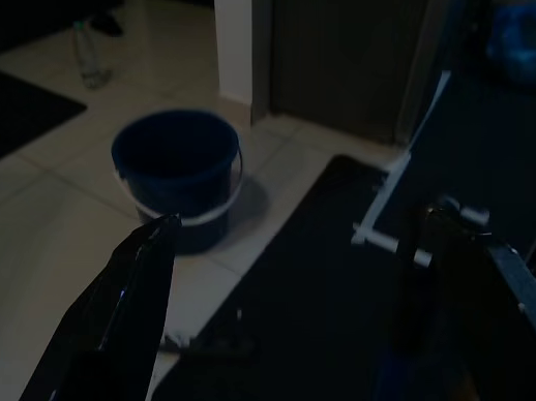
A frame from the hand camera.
> Tell me the width of the blue bucket at <177, 170> in the real world.
It's about 23.3cm across.
> Tell me the distance between the camera and the blue bucket at <177, 170>.
I'd estimate 100.8cm.
